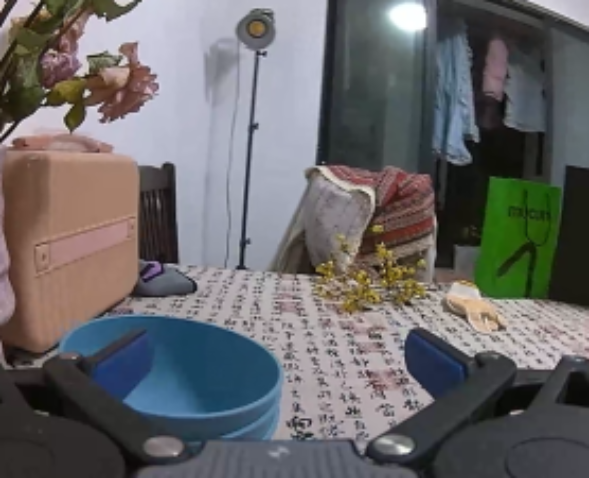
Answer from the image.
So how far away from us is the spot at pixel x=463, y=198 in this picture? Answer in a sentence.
The distance from the camera to the spot at pixel x=463, y=198 is 10.7 feet.
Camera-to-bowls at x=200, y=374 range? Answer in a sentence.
The bowls at x=200, y=374 appear at a camera distance of 1.0 feet.
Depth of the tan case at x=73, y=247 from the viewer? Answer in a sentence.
The tan case at x=73, y=247 appears at a camera distance of 1.4 feet.
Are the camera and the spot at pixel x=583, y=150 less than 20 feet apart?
Yes.
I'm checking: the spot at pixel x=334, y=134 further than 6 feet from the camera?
Yes.
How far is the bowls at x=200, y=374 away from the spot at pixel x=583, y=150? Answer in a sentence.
The direct distance between the bowls at x=200, y=374 and the spot at pixel x=583, y=150 works out to 10.3 feet.
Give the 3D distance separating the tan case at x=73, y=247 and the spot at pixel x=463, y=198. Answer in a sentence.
The straight-line distance between the tan case at x=73, y=247 and the spot at pixel x=463, y=198 is 11.0 feet.
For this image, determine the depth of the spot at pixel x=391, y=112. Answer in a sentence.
The photo places the spot at pixel x=391, y=112 at a depth of 7.5 feet.
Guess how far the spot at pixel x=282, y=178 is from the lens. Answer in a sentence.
The camera is separated from the spot at pixel x=282, y=178 by 7.0 feet.
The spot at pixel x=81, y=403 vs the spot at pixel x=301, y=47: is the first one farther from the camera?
No.
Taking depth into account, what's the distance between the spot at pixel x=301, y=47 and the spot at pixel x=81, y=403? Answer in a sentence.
The actual distance between the spot at pixel x=301, y=47 and the spot at pixel x=81, y=403 is close to 7.4 feet.
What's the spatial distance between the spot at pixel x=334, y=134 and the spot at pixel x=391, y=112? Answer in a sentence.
The spot at pixel x=334, y=134 and the spot at pixel x=391, y=112 are 1.3 feet apart.
